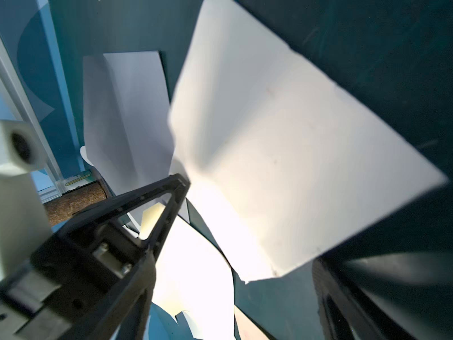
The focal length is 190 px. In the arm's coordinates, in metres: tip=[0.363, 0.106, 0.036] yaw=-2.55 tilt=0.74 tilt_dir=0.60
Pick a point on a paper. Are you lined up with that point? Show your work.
Paper: pixel (300, 169)
Going straight down, the gripper lands at: (264, 232)
Offset right in the image ~ 0.015 m
Offset up in the image ~ 0.046 m
Image right, in the arm's axes = (cos(yaw), sin(yaw)) = (cos(-2.55), sin(-2.55)) = (-0.830, -0.558)
Image up, in the arm's axes = (-sin(yaw), cos(yaw)) = (0.558, -0.830)
Move = offset right * image right + offset up * image up = 0.015 * (-0.830, -0.558) + 0.046 * (0.558, -0.830) = (0.013, -0.047) m
Goal = tip + move = (0.363, 0.106) + (0.013, -0.047) = (0.376, 0.059) m
Distance to move = sqrt(0.013**2 + (-0.047)**2) = 0.049 m
Lined up (within 0.02 m)? 0.049 >= 0.02, so no
